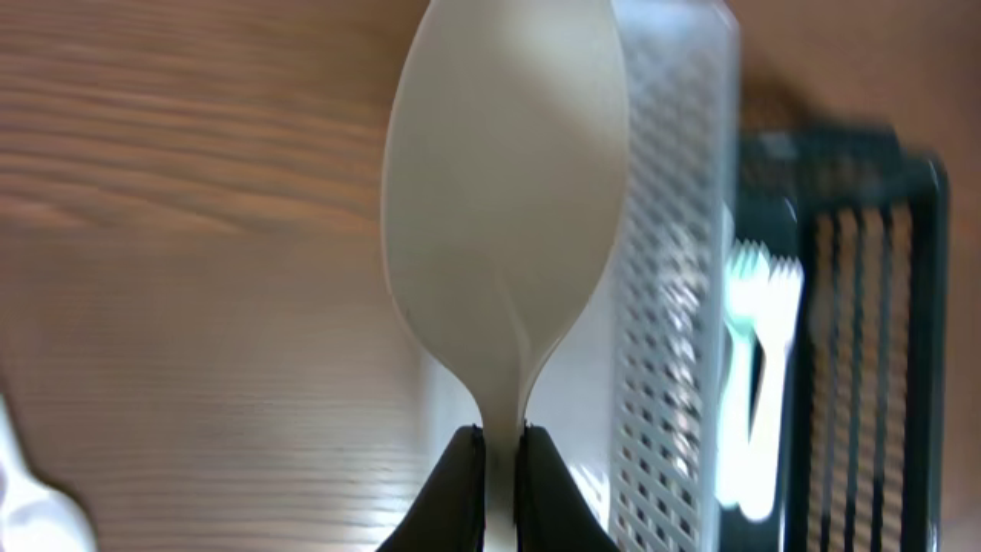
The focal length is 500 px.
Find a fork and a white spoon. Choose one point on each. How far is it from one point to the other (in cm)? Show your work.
Fork: pixel (782, 304), depth: about 30.9 cm
White spoon: pixel (46, 526), depth: about 25.1 cm
Offset across the image: about 42.2 cm
Depth offset = 30.9 - 25.1 = 5.8 cm
Distance = sqrt(offset across the image^2 + depth offset^2) = sqrt(42.2^2 + 5.8^2) = 42.6 cm
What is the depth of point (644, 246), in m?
0.28
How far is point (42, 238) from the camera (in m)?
0.25
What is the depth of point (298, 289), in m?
0.27
